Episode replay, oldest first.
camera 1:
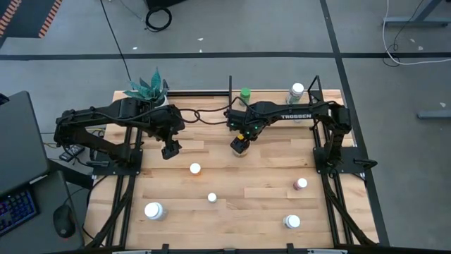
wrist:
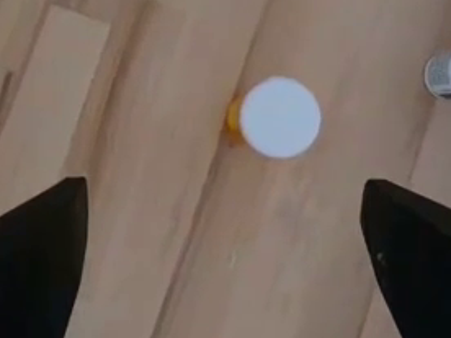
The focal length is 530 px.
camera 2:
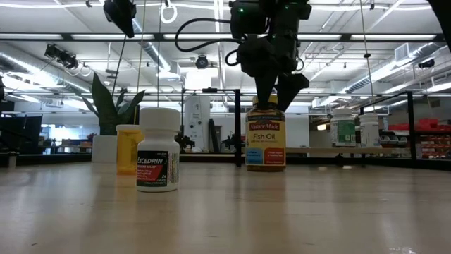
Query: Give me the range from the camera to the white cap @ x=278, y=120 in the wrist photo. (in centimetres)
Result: 29.3cm
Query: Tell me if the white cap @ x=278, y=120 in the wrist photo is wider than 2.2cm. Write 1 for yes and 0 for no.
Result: 1
